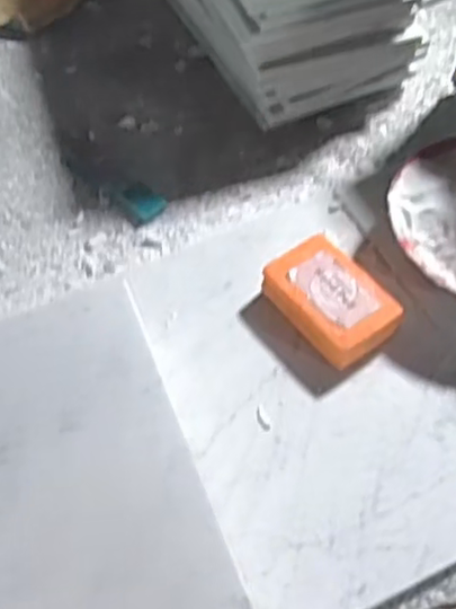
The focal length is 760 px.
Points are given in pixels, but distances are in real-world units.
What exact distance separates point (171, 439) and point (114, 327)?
9.0 cm

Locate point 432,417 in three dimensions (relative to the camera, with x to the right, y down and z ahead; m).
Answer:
(0.142, 0.079, 0.531)

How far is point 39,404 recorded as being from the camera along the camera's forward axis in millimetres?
475

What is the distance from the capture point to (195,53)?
776 millimetres

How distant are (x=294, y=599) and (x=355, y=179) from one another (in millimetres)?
368

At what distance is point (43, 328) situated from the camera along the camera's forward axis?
0.504 m

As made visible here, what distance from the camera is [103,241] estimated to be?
0.640 meters

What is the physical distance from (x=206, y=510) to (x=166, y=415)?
0.064 meters

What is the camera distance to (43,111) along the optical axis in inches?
28.90

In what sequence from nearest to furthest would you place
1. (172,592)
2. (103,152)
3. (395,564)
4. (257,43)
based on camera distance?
1. (172,592)
2. (395,564)
3. (257,43)
4. (103,152)

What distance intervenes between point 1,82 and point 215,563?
0.548 metres

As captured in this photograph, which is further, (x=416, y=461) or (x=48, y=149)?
(x=48, y=149)

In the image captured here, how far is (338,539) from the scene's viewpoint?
1.598 ft

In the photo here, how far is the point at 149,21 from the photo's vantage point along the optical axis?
810mm

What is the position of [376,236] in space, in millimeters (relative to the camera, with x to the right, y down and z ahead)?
(121, -55, 621)

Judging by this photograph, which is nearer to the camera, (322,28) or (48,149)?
(322,28)

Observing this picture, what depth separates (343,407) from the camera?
53.9cm

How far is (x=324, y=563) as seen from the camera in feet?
1.569

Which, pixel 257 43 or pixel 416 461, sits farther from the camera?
pixel 257 43

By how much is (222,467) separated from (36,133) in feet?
1.266

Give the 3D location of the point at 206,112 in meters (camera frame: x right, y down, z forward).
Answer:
(-0.021, -0.183, 0.722)

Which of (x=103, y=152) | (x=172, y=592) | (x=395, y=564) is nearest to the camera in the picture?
(x=172, y=592)

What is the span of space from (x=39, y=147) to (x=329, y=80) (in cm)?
27.3
